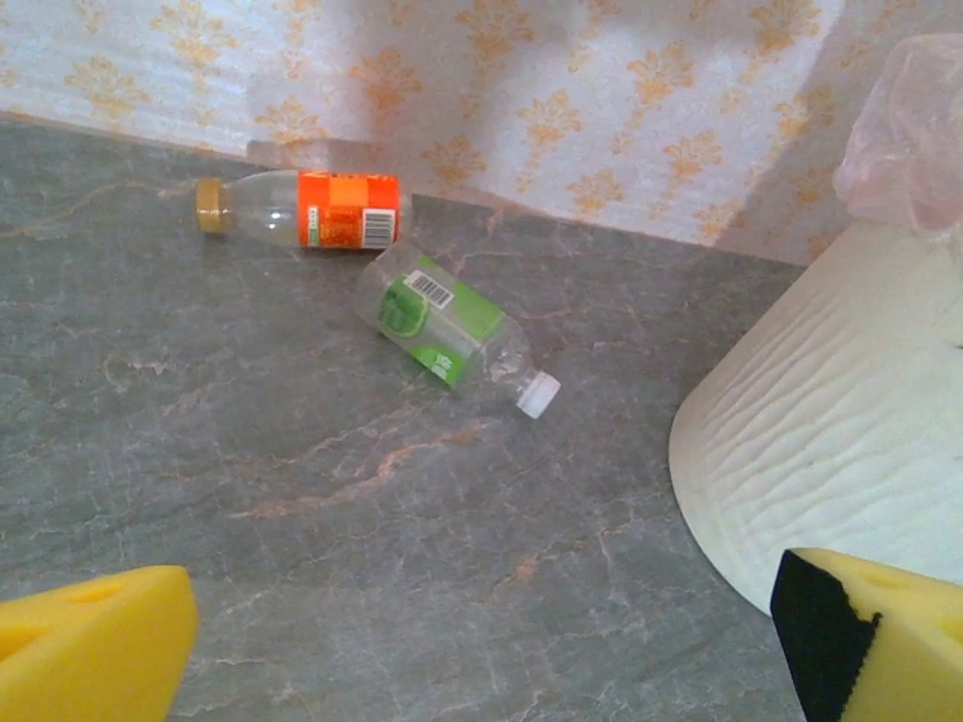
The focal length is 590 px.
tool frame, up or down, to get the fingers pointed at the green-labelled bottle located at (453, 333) down
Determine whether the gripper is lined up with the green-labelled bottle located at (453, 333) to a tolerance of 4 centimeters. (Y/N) N
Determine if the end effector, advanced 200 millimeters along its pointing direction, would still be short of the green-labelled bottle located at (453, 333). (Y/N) Y
